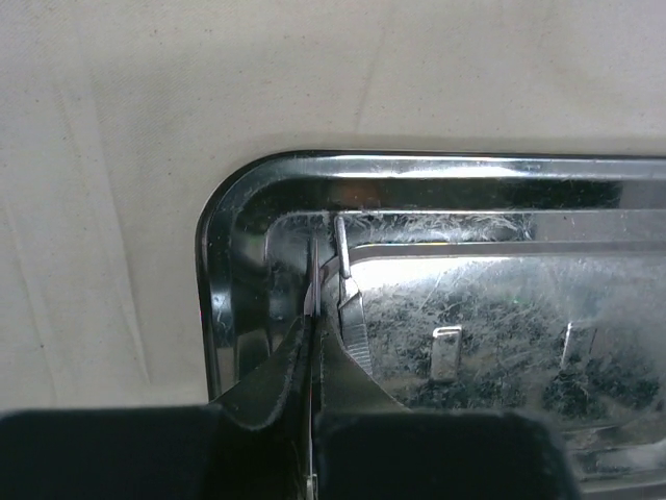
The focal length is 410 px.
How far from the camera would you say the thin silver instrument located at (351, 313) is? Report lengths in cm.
15.4 cm.
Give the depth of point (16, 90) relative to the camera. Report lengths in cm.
12.0 cm.
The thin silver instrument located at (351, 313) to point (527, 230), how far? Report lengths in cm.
7.4 cm.
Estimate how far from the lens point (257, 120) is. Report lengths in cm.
13.2 cm.
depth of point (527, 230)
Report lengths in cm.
15.5 cm.
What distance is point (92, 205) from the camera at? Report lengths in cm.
13.2 cm.
